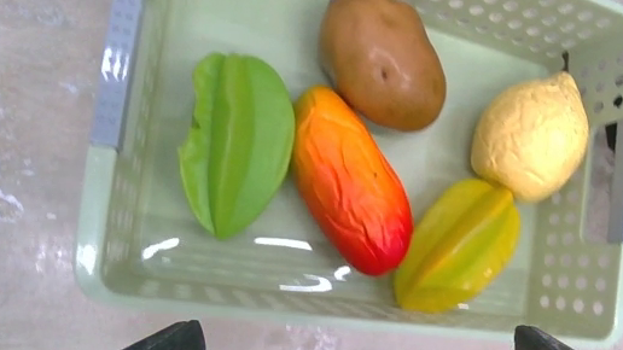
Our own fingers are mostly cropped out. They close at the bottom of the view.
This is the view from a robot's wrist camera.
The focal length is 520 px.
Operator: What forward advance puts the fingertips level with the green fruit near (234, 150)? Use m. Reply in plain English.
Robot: In the gripper's forward direction, the gap from the tips to the green fruit near (234, 150) measures 0.132m.
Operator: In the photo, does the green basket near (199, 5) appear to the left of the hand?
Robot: Yep
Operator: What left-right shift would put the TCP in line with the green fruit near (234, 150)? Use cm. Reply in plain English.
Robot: Centering the tool tip on the green fruit near (234, 150) calls for a sideways translation of 6.8cm to the left.
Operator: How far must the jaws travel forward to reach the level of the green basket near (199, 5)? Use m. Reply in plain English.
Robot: Moving straight along its axis, the tool tip reaches the level of the green basket near (199, 5) after 0.225m.
